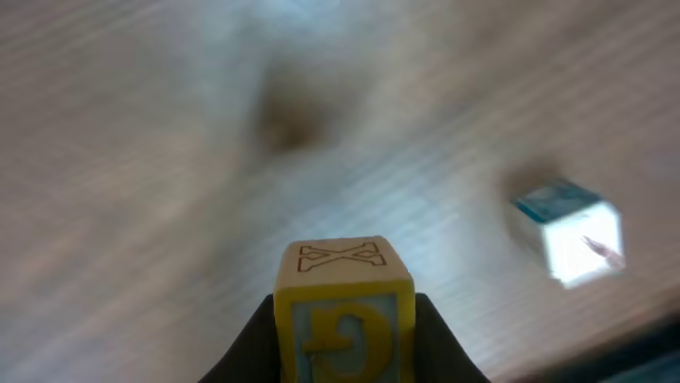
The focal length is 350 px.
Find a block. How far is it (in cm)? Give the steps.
Position in the image: (345, 292)
Endpoints: (274, 309), (414, 309)
Apparent size = 414 - 274 = 140 px
Real size ≈ 3.0 cm
Depth = focal length × real size / apparent size = 350 × 3.0 / 140 = 7.5 cm
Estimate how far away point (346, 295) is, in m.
0.07
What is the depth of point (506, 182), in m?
0.17
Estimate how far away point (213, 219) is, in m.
0.15
